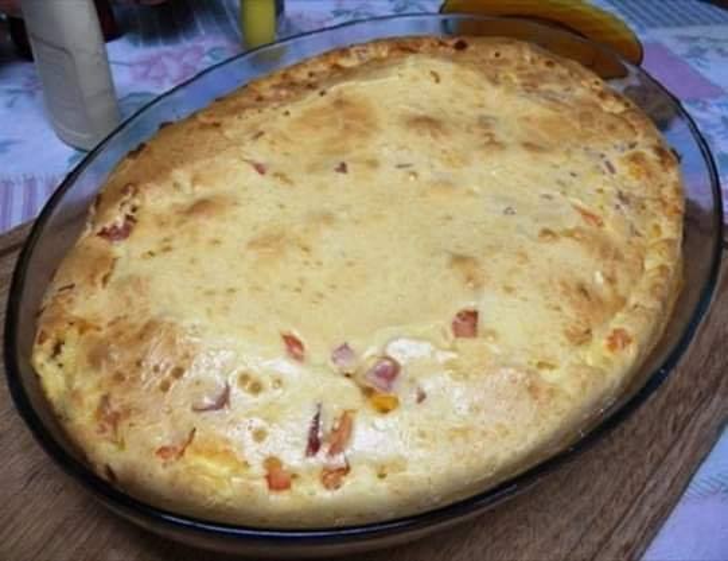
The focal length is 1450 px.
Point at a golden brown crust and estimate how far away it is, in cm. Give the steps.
Position in the image: (362, 285)
Opposite edges: (50, 398), (674, 172)
Apparent size = √((674 - 50)² + (398 - 172)²) = 664 px
True size ≈ 25.2 cm
Distance from the camera = focal length · true size / apparent size = 1450 · 25.2 / 664 = 55.0 cm
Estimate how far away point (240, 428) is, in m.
0.509
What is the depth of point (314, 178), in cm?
59.0
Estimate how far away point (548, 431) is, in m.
0.519
